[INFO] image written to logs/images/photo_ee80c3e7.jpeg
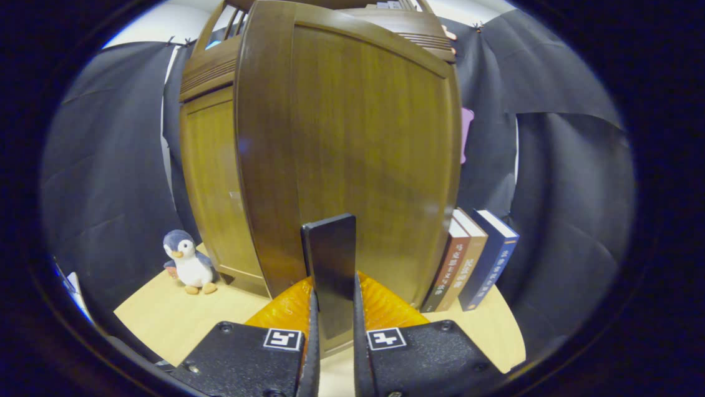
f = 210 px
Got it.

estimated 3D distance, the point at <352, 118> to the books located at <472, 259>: 39 cm.
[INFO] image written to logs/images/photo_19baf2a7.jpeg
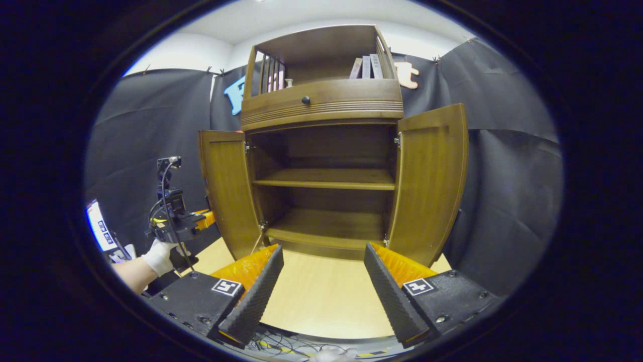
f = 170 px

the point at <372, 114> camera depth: 41 cm.
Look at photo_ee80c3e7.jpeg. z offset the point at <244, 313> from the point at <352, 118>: 25 cm.
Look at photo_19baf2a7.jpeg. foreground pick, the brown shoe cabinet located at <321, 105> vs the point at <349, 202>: The brown shoe cabinet located at <321, 105>.
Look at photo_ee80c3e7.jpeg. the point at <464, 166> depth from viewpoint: 84 cm.
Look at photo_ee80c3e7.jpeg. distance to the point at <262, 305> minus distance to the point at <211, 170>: 11 cm.
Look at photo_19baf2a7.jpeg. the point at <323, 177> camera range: 65 cm.
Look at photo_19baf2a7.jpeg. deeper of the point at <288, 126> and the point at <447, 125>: The point at <288, 126>.
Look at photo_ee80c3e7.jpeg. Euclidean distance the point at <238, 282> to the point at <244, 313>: 16 cm.
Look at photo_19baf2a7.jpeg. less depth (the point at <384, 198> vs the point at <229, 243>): The point at <229, 243>.
